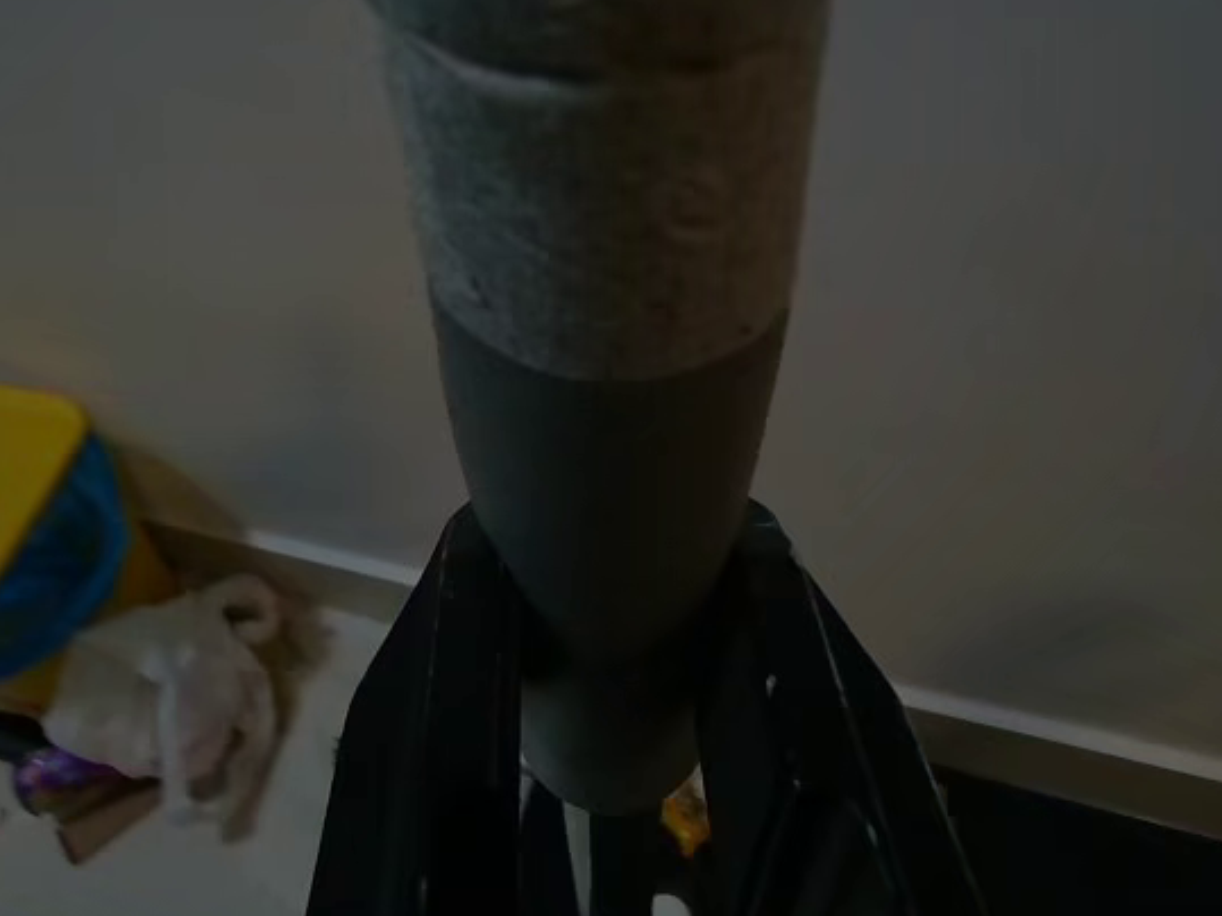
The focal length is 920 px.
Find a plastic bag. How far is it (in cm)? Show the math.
Pixel: (164, 694)
Edges: (56, 691), (274, 701)
Span in pixels = √((274 − 56)² + (701 − 691)²) = 218 px
Physical span ≈ 18.6 cm
Distance from the camera = focal length × physical span ÷ span in pixels = 920 × 18.6 ÷ 218 = 78.5 cm
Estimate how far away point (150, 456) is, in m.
0.872
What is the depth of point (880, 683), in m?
0.071
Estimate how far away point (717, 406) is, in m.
0.063
